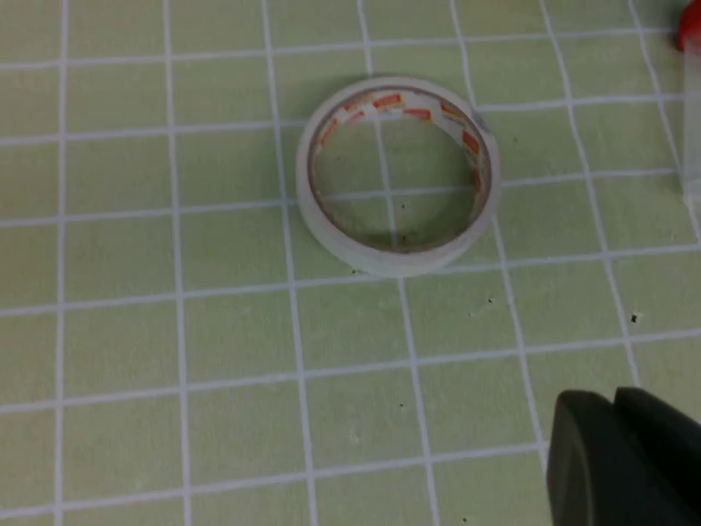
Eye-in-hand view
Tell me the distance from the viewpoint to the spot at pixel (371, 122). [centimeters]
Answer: 34.1 centimeters
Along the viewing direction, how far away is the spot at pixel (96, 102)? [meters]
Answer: 0.333 meters
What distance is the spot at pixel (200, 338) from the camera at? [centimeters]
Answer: 29.4 centimeters
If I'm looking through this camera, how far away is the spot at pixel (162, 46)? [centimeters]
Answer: 34.8 centimeters
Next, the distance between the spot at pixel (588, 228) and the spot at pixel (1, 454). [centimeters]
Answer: 28.0 centimeters
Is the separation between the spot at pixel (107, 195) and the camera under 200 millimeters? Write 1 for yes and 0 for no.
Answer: 0
